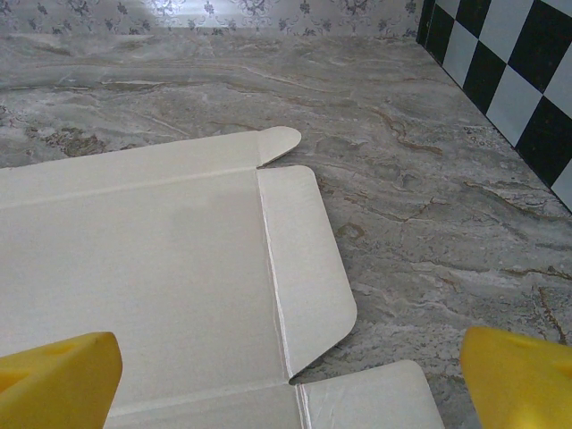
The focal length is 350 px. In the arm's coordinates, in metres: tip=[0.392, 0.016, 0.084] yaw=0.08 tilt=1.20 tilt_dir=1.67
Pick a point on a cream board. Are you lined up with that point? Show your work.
Cream board: at (193, 252)
Going straight down, the gripper lands at: (300, 413)
Offset right in the picture ~ -0.057 m
Offset up in the picture ~ 0.084 m
Picture right, in the arm's axes = (cos(yaw), sin(yaw)) = (cos(0.08), sin(0.08)) = (0.997, 0.080)
Picture up, in the arm's axes = (-sin(yaw), cos(yaw)) = (-0.080, 0.997)
Move = offset right * picture right + offset up * picture up = -0.057 * (0.997, 0.080) + 0.084 * (-0.080, 0.997) = (-0.064, 0.079) m
New position = tip + move = (0.392, 0.016) + (-0.064, 0.079) = (0.328, 0.095) m
Length of the move = sqrt((-0.064)**2 + 0.079**2) = 0.102 m
Lined up (within 0.02 m)? 0.102 >= 0.02, so no
